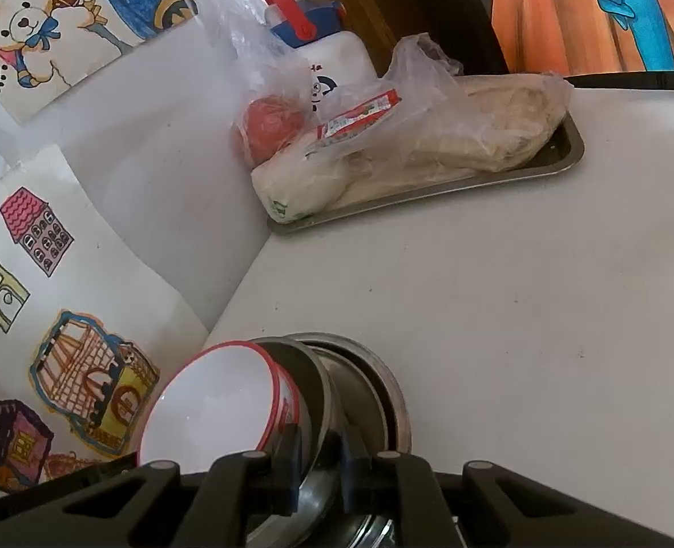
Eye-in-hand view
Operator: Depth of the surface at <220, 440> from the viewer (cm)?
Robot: 16.1
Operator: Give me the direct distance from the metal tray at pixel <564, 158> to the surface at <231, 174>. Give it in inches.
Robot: 12.1
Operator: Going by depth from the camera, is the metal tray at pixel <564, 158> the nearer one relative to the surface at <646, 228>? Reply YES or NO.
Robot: NO
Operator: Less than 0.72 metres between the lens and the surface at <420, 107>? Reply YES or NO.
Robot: YES
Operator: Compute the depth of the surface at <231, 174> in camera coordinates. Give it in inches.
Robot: 16.2
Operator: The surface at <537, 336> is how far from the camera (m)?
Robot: 0.212
